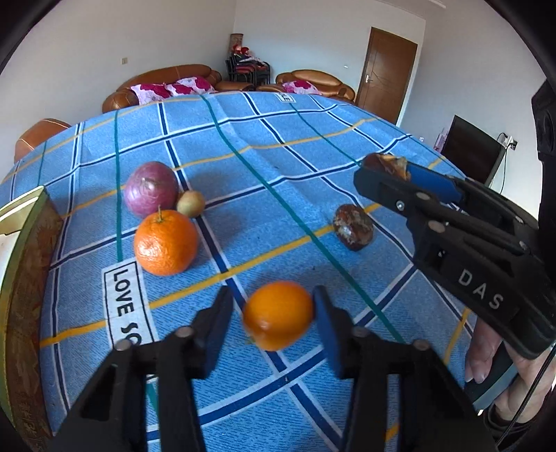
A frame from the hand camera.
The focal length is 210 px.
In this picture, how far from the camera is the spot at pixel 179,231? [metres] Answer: Approx. 0.127 m.
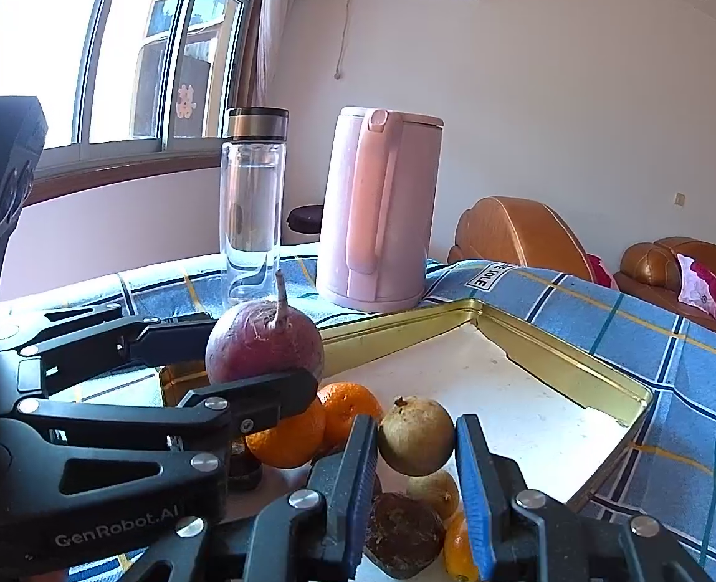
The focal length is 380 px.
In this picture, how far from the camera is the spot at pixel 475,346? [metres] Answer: Approx. 0.335 m.
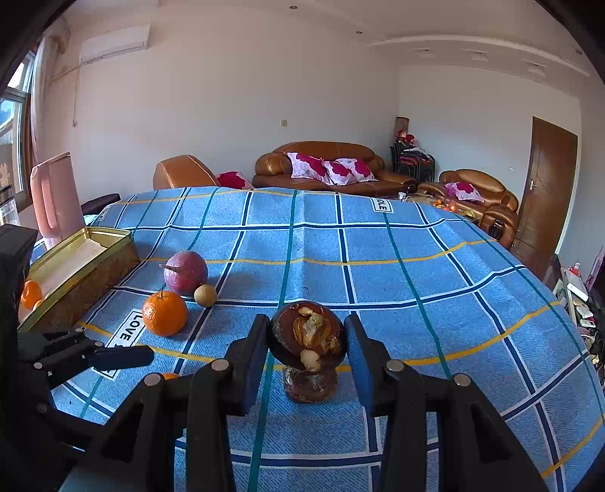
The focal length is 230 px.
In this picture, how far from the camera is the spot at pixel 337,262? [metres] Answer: Approx. 0.303 m.
